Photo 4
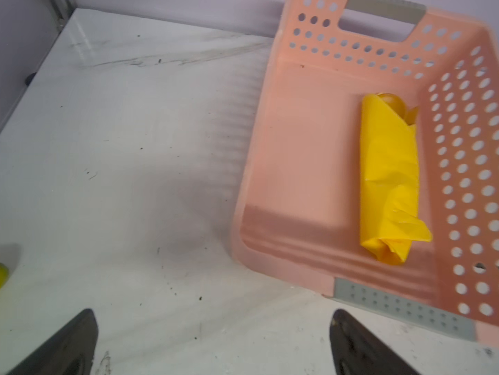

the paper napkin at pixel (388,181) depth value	25 centimetres
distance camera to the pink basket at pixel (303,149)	28 centimetres
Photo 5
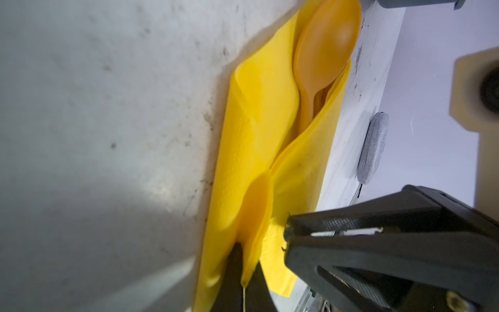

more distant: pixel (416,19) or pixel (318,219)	Pixel (416,19)
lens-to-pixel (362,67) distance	22 centimetres
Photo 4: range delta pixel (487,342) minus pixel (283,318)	-6 centimetres
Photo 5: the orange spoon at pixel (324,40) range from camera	9 centimetres
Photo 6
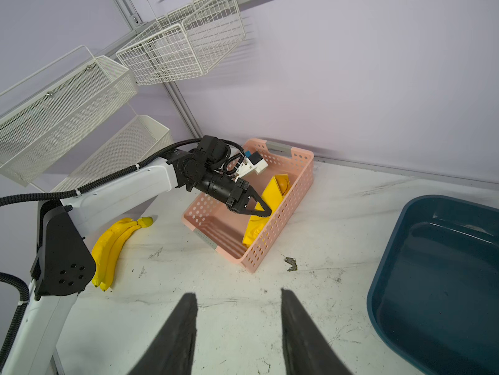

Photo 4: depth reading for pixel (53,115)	24 centimetres
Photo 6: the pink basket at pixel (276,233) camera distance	47 centimetres
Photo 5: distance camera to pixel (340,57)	10 centimetres
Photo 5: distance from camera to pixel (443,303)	7 centimetres
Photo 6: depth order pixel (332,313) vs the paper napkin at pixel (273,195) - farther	The paper napkin at pixel (273,195)
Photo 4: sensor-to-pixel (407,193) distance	24 centimetres
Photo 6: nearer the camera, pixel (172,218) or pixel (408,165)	Pixel (408,165)
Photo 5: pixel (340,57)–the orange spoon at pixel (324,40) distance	2 centimetres
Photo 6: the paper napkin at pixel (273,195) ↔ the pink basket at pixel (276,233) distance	9 centimetres
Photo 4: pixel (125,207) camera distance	22 centimetres
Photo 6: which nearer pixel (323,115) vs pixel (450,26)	Pixel (450,26)
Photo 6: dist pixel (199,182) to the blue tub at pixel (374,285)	35 centimetres
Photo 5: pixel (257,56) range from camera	7 centimetres
